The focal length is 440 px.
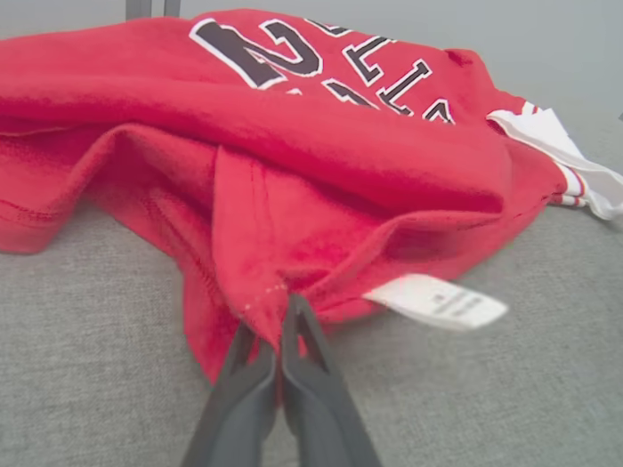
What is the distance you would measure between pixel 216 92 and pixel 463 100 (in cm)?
19.5

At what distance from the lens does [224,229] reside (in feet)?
0.438

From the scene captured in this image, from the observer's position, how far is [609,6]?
2.689 ft

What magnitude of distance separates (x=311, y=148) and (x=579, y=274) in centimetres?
16.4

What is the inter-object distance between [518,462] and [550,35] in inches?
34.65

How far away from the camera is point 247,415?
0.069 metres

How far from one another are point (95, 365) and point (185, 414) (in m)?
0.032

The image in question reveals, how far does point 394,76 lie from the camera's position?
269mm

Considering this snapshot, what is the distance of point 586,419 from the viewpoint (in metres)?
0.169

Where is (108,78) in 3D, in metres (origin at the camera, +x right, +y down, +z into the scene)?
(-0.075, -0.058, 0.163)

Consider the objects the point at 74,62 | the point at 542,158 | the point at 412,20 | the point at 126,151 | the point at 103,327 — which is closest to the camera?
the point at 103,327

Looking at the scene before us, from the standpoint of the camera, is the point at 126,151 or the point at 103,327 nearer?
the point at 103,327

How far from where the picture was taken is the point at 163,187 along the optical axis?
0.552ft

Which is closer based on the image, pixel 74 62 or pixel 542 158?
pixel 74 62

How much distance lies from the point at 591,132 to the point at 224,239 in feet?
1.231

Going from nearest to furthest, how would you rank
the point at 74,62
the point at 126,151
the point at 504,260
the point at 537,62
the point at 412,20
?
the point at 126,151 → the point at 74,62 → the point at 504,260 → the point at 412,20 → the point at 537,62

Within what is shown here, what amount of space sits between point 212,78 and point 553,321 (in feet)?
0.613

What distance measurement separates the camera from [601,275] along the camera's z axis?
0.768 feet

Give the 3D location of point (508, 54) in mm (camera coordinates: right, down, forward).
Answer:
(354, -320, 827)

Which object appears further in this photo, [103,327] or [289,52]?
[289,52]

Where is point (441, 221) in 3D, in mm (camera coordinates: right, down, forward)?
(45, -4, 153)

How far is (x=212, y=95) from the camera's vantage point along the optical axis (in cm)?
16.0

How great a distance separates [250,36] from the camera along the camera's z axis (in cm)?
22.2
